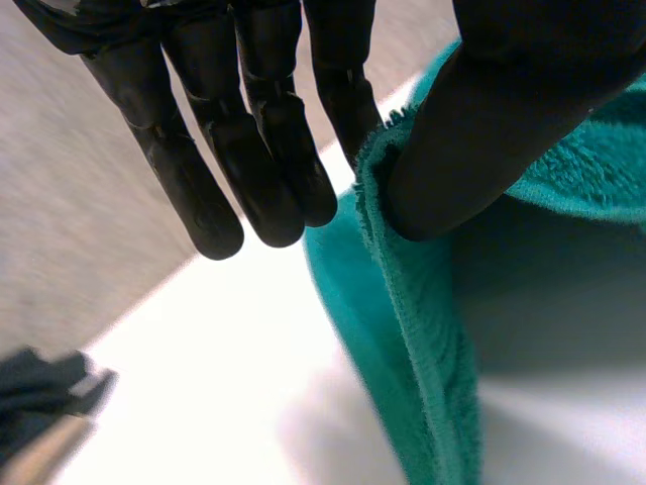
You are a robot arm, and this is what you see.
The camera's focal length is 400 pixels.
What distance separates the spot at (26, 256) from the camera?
52.9 centimetres
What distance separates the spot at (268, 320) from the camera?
32.7 centimetres
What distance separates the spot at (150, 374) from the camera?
36.8 centimetres
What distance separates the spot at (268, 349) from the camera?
29.3 centimetres
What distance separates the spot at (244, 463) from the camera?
21.6 centimetres
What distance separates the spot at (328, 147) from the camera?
77.4 centimetres
